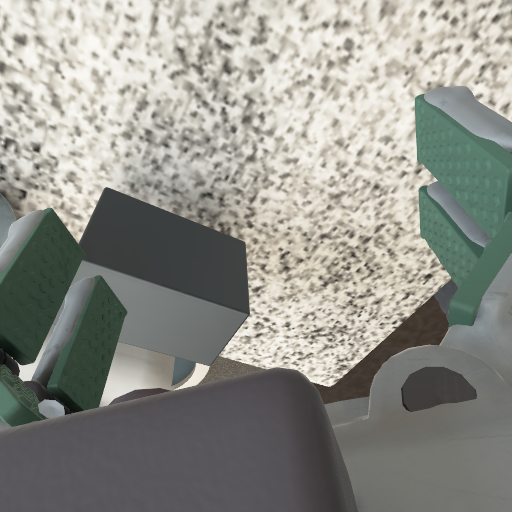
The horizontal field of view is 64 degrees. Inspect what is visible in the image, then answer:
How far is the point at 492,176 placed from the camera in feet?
0.273

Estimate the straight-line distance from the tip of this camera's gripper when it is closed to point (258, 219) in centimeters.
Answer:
19.6

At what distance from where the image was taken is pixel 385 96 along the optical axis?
0.273 metres

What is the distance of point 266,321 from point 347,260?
0.345 feet

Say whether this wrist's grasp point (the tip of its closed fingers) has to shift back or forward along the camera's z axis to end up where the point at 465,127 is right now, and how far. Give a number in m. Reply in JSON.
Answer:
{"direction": "back", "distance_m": 0.043}

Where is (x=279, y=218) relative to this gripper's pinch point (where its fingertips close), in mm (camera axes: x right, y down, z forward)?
(22, -19, 196)

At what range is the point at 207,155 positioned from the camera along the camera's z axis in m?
0.293

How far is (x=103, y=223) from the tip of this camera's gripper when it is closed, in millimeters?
123

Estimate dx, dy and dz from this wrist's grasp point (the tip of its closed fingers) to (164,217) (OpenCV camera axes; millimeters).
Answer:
(-55, -13, 124)

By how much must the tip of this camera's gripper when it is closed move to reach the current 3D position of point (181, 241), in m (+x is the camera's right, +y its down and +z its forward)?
(-0.043, 0.003, 0.115)

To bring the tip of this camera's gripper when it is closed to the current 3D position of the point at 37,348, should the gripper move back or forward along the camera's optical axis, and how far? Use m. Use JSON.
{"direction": "back", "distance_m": 0.029}

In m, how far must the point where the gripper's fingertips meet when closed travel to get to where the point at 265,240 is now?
0.210

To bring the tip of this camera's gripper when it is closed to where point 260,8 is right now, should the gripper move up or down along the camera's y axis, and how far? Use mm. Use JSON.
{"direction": "up", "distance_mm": 133}

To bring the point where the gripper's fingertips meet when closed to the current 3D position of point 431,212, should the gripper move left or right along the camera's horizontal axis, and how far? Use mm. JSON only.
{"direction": "right", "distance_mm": 57}

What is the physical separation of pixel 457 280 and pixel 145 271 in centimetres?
15.3

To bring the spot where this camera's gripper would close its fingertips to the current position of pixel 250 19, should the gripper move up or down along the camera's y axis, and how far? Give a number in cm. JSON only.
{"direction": "up", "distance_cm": 12.8}

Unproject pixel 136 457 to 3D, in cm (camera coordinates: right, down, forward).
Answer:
(-0.8, 1.4, 2.7)

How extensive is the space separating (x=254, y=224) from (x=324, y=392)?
6.637 feet

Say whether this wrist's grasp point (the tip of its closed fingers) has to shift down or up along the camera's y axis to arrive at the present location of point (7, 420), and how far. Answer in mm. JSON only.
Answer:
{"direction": "down", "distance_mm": 39}

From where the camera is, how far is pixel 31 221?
0.396 ft
